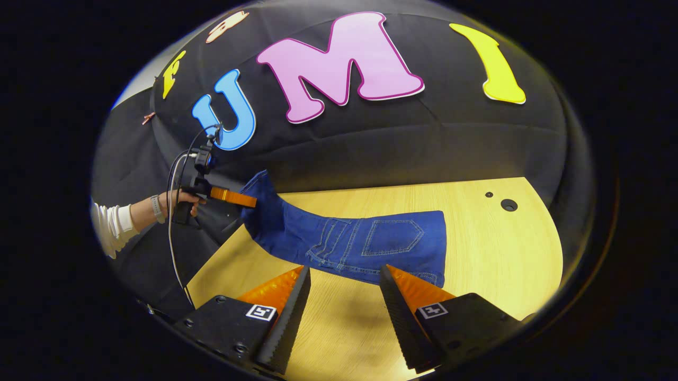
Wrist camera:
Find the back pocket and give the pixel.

(394, 235)

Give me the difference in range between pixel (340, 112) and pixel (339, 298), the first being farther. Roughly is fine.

4 in

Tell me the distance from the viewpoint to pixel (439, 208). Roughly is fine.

15 in

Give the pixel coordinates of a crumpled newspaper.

no crumpled newspaper in this image

